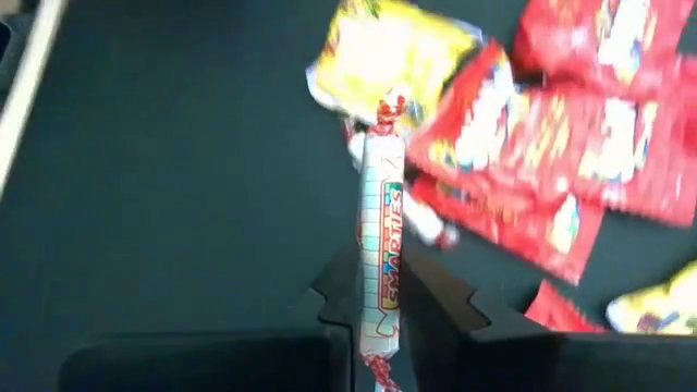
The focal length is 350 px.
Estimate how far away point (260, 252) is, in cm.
18.2
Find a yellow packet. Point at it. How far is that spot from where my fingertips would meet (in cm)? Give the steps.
Where the fingertips would meet: at (386, 256), depth ≈ 10.9 cm
Yellow packet: at (395, 45), depth ≈ 18.2 cm
Ahead = object depth − fingertip depth = 18.2 − 10.9 = 7.3 cm
Right of the fingertips ≈ 1.2 cm
Down from the fingertips ≈ -9.7 cm
Total distance = √(ahead² + right² + down²) = √(7.3² + 1.2² + (-9.7)²) = 12.2 cm
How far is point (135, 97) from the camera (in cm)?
21.3
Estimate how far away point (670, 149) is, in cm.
16.1
